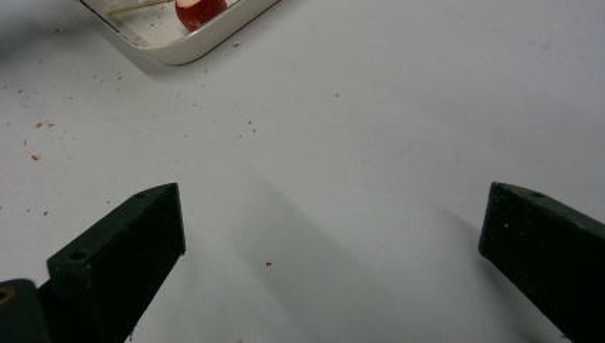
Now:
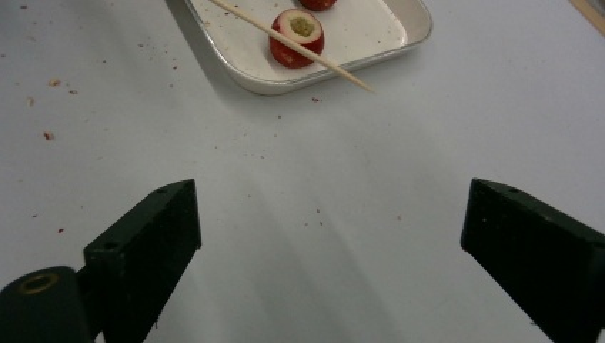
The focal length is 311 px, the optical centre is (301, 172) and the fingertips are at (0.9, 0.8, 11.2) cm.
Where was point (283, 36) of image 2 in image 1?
[183, 0]
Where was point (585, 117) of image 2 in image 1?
out of view
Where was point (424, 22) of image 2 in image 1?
out of view
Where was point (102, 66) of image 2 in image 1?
[68, 101]
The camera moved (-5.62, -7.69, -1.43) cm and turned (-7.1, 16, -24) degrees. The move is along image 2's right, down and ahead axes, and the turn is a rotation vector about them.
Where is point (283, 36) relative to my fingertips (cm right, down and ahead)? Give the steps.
In image 1: (183, 0)
Lens distortion: small
Without the rotation = (183, 0) rotated by (7.1, -16, 24) degrees = (169, -144)
Parallax in y = -144 - 36 = -180 px
Pixels from centre = -144 - 172 = -316 px
Depth = (focal length × move down - pixels from centre × move ahead) / parallax = (311 × (-7.69) - (-316) × (-1.43)) / (-180) = (-2391.59 - 451.88) / (-180) = -2843.47 / (-180) = 15.8 cm
Right of the camera = (x - centre x) × depth / focal length = (283 - 301) × 15.8 / 311 = -0.9 cm
Down from the camera = (y - centre y) × depth / focal length = (36 - 172) × 15.8 / 311 = -6.9 cm
Offset = (right, down, depth) - fingertips = (-0.9, -6.9, 15.8) - (0.9, 0.8, 11.2) = (-1.8, -7.7, 4.6) cm
Would closing now pinch that exact spot? no
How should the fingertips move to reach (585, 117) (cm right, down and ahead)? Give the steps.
In image 1: out of view, so can't triangulate
Estimated depth ≈ 23.8 cm
Right of the camera ≈ 22.0 cm
Down from the camera ≈ -4.2 cm
Offset = (right, down, depth) - fingertips = (22.0, -4.2, 23.8) - (0.9, 0.8, 11.2) = (21.1, -5.0, 12.6) cm
Would closing now pinch that exact spot? no
